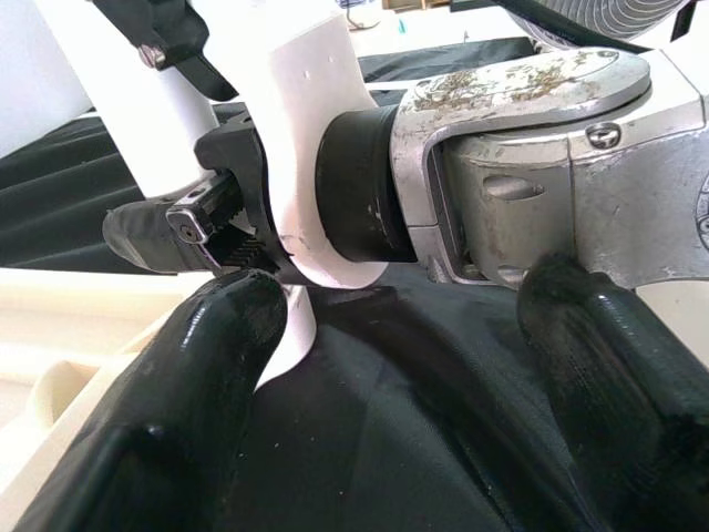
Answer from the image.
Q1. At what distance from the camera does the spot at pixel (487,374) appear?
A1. Roughly 233 mm.

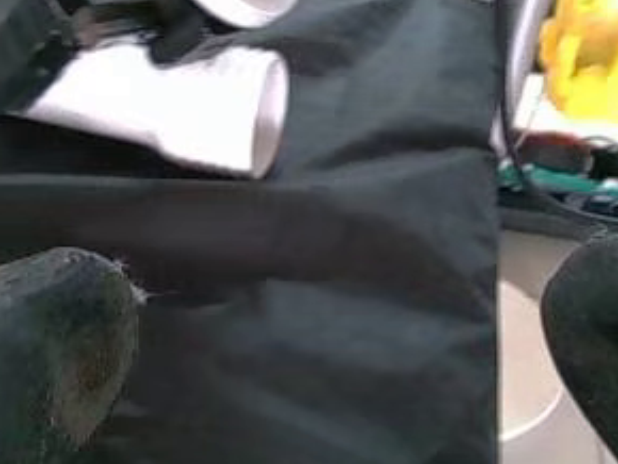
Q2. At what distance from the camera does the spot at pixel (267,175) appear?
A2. Roughly 373 mm.

